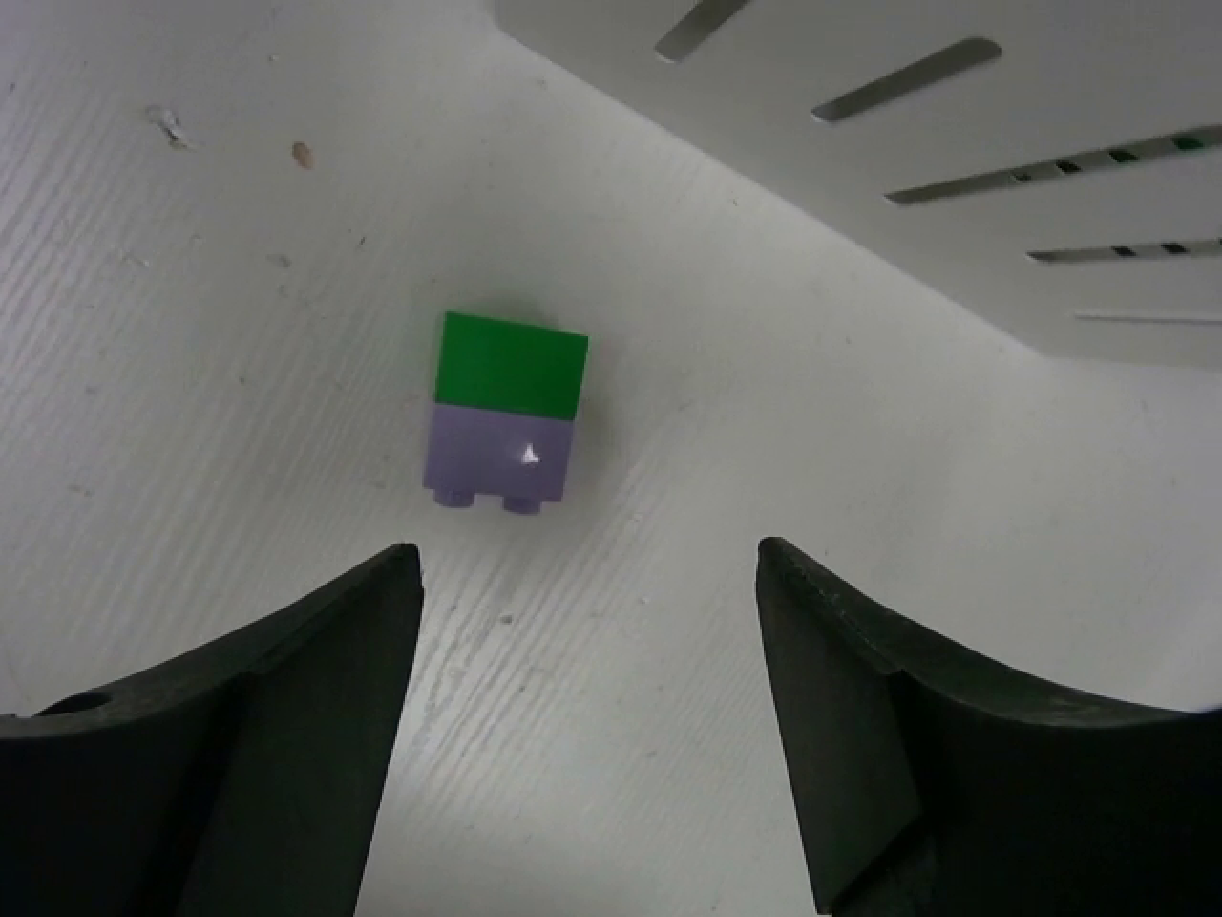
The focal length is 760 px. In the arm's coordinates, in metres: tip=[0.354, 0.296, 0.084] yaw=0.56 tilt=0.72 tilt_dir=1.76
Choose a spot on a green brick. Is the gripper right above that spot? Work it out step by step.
Green brick: at (499, 363)
Where the gripper would land: (554, 522)
Error right in the image ~ -0.011 m
Error up in the image ~ 0.037 m
Image right, in the arm's axes = (cos(yaw), sin(yaw)) = (cos(0.56), sin(0.56)) = (0.847, 0.531)
Image up, in the arm's axes = (-sin(yaw), cos(yaw)) = (-0.531, 0.847)
Move = error right * image right + error up * image up = -0.011 * (0.847, 0.531) + 0.037 * (-0.531, 0.847) = (-0.029, 0.025) m
Target = tip + move = (0.354, 0.296) + (-0.029, 0.025) = (0.325, 0.321) m
Distance to move = sqrt((-0.029)**2 + 0.025**2) = 0.038 m
Lined up (within 0.02 m)? 0.038 >= 0.02, so no
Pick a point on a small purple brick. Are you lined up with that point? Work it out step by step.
Small purple brick: at (503, 453)
Where the gripper would land: (554, 522)
Error right in the image ~ -0.011 m
Error up in the image ~ 0.018 m
Image right, in the arm's axes = (cos(yaw), sin(yaw)) = (cos(0.56), sin(0.56)) = (0.847, 0.531)
Image up, in the arm's axes = (-sin(yaw), cos(yaw)) = (-0.531, 0.847)
Move = error right * image right + error up * image up = -0.011 * (0.847, 0.531) + 0.018 * (-0.531, 0.847) = (-0.019, 0.009) m
Target = tip + move = (0.354, 0.296) + (-0.019, 0.009) = (0.335, 0.305) m
Distance to move = sqrt((-0.019)**2 + 0.009**2) = 0.021 m
Lined up (within 0.02 m)? 0.021 >= 0.02, so no
